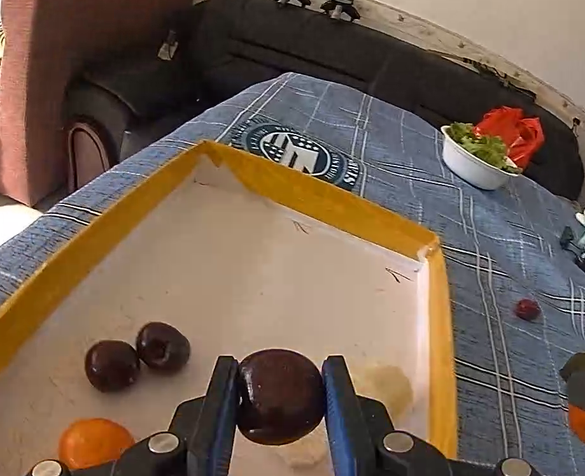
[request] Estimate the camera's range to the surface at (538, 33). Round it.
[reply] about 4 ft
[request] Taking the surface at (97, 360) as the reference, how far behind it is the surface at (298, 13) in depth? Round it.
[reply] about 4 ft
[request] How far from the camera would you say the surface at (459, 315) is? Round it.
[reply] about 1 ft
